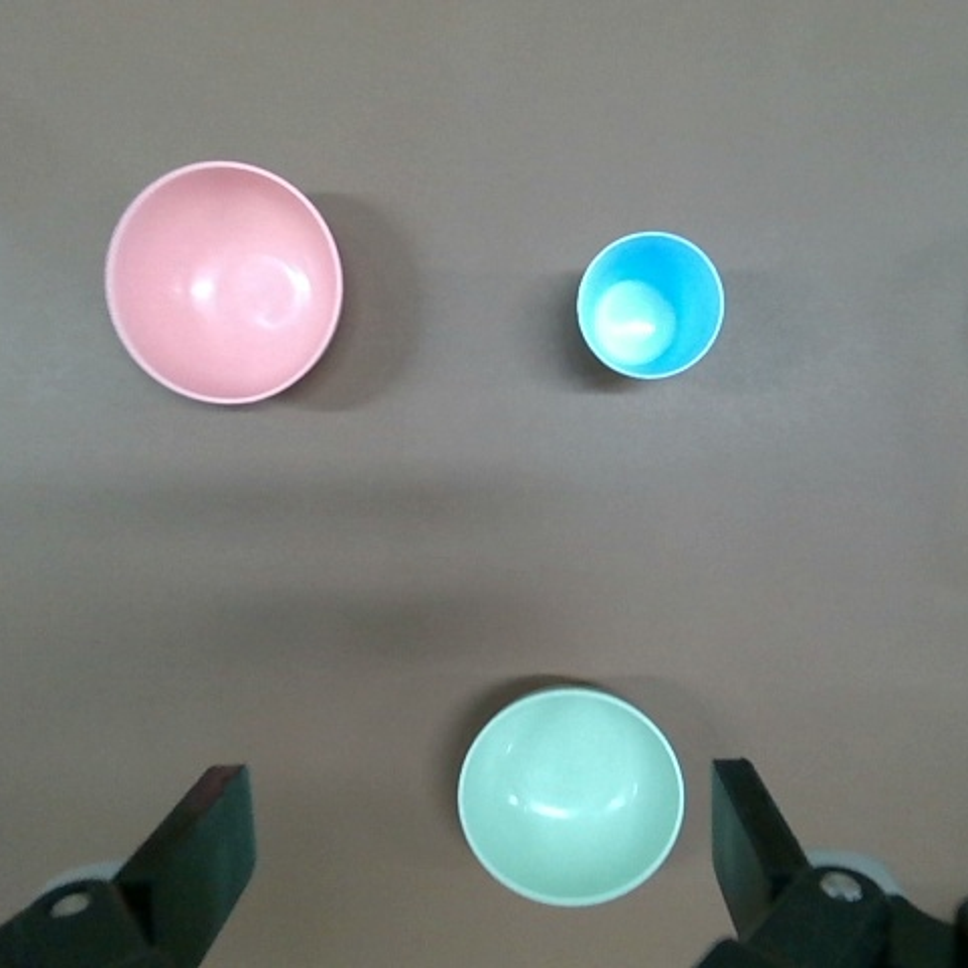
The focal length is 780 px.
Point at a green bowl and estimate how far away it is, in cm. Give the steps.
Location: (573, 777)
Endpoints: (458, 796), (682, 796)
Apparent size = 682 - 458 = 224 px
Real size ~ 13.8 cm
Distance from the camera = focal length * real size / apparent size = 780 * 13.8 / 224 = 48.1 cm
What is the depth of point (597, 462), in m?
0.495
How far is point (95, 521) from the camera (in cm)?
50.4
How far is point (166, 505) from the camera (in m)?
0.502
